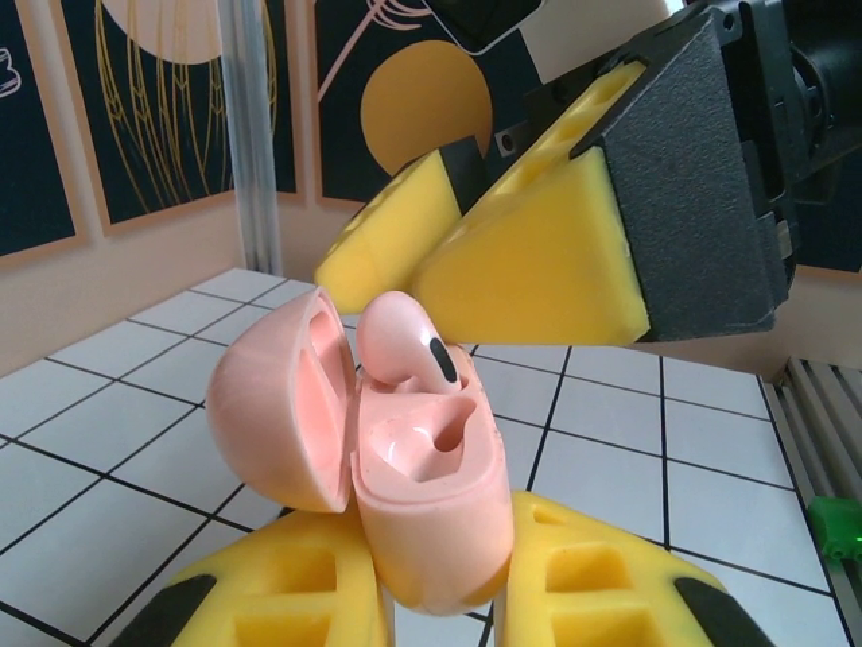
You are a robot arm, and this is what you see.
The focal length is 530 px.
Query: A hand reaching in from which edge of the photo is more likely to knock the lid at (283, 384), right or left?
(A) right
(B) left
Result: B
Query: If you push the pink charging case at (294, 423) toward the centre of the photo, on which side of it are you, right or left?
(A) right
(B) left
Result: B
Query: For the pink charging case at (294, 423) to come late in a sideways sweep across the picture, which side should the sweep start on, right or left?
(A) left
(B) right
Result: B
